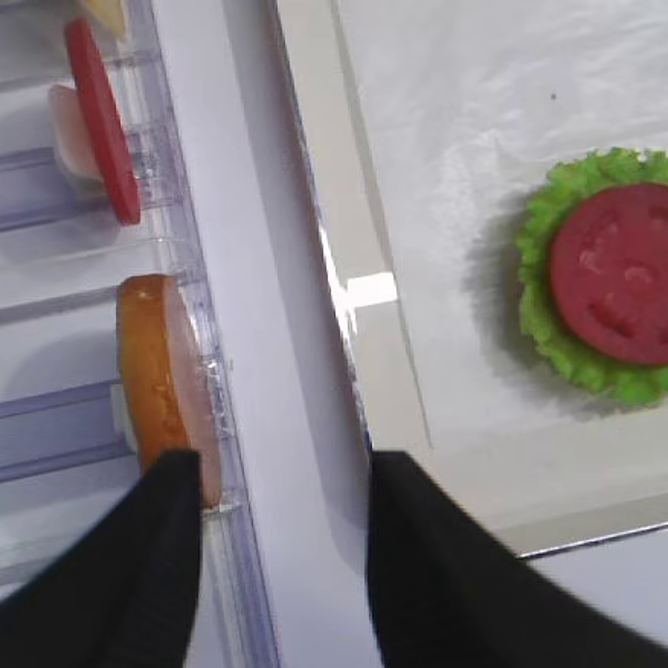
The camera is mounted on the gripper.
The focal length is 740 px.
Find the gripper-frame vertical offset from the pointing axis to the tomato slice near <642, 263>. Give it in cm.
Down: 2.2 cm
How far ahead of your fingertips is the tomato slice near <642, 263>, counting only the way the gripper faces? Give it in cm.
21.1 cm
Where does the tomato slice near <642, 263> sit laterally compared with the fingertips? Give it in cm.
Right: 15.7 cm
